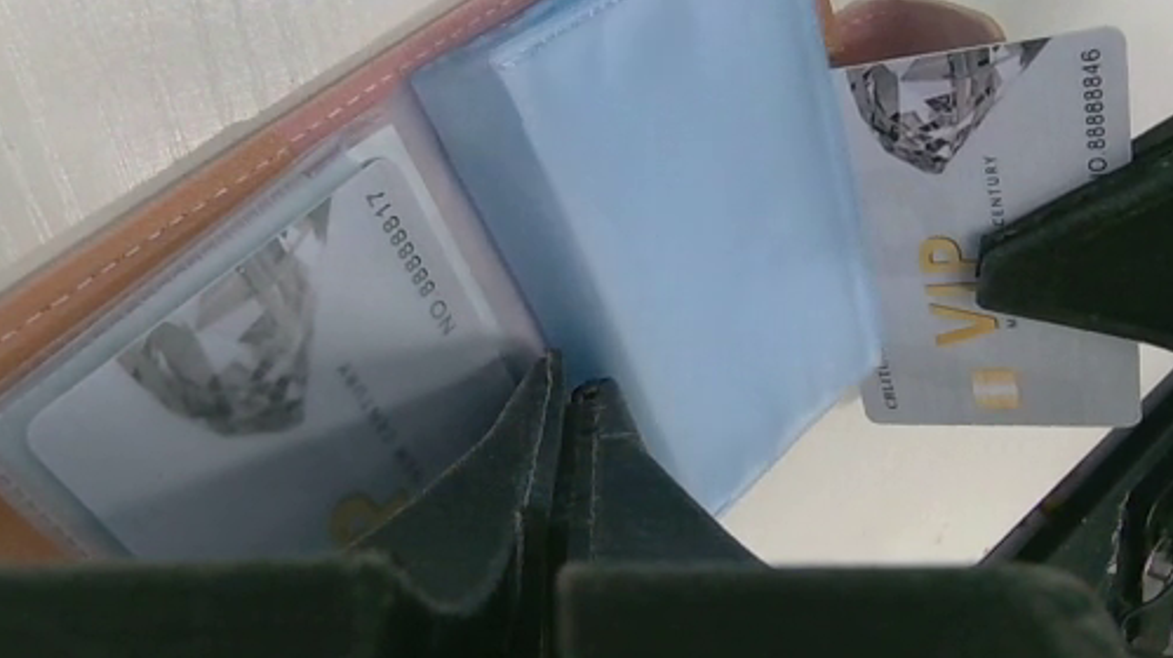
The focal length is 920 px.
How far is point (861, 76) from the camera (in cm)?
15.6
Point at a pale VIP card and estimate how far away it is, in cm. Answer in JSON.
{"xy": [306, 391], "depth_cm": 11.6}
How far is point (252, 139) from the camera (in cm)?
11.1
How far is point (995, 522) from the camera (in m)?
0.28
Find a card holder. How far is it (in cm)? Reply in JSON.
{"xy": [642, 137], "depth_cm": 13.4}
